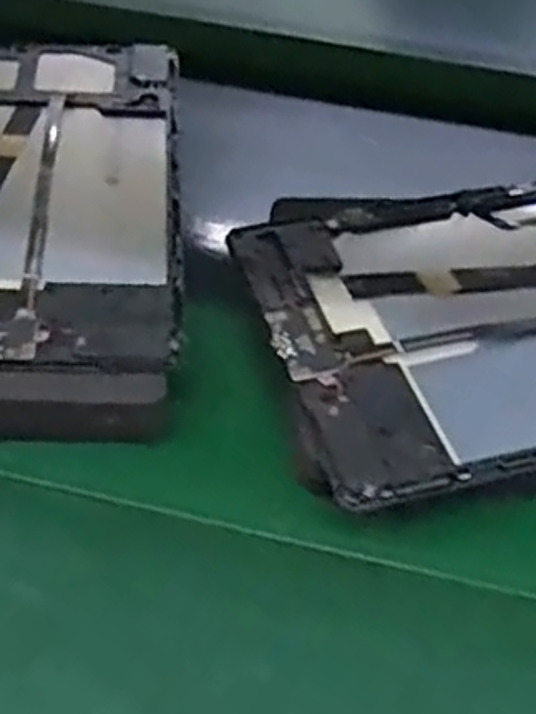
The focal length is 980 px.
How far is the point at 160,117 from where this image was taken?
0.493 metres

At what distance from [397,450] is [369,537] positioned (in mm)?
33

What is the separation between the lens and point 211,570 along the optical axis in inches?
13.62

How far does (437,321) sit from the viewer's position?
408 millimetres

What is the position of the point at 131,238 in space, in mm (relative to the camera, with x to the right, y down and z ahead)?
(-59, -52, 426)

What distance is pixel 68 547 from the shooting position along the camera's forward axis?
1.133ft

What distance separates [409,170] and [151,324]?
0.756ft

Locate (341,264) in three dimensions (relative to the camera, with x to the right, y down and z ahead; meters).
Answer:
(0.032, -0.040, 0.430)

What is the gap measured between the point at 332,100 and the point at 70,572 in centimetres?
35.2

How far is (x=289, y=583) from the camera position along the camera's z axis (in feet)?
1.130

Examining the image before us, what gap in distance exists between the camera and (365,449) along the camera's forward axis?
1.192 feet

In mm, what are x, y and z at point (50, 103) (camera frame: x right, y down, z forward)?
(-110, -128, 487)

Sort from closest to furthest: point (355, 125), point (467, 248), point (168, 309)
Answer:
point (168, 309) → point (467, 248) → point (355, 125)

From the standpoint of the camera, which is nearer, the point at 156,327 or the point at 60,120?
the point at 156,327

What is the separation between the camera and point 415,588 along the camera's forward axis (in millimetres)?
350

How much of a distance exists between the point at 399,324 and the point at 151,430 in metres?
0.109

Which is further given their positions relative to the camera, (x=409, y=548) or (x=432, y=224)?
(x=432, y=224)

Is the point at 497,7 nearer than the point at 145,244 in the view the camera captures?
No

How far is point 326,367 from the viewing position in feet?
1.266

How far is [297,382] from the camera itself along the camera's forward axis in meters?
0.382

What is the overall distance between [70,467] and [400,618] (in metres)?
0.130

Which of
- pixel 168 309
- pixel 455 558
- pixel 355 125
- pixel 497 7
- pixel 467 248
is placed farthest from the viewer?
pixel 497 7

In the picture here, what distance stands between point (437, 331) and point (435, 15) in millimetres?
758
